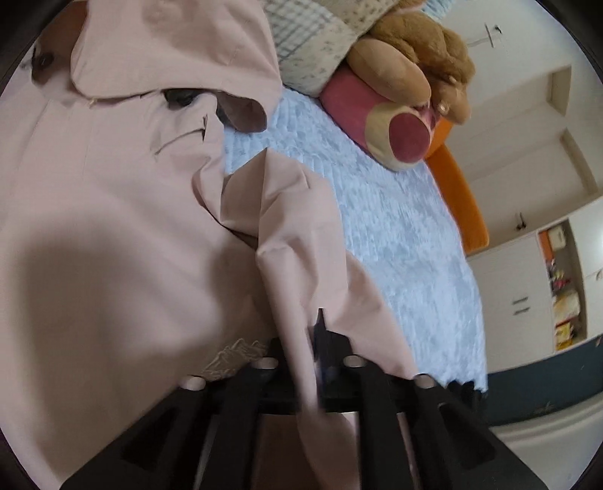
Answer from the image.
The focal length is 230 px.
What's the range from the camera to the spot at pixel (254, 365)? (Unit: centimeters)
8 centimeters
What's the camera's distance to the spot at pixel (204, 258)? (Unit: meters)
0.12 meters
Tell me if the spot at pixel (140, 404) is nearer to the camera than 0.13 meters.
yes
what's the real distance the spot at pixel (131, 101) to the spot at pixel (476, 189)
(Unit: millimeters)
2487 millimeters
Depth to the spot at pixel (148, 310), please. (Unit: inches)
4 inches
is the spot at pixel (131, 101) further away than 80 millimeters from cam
yes
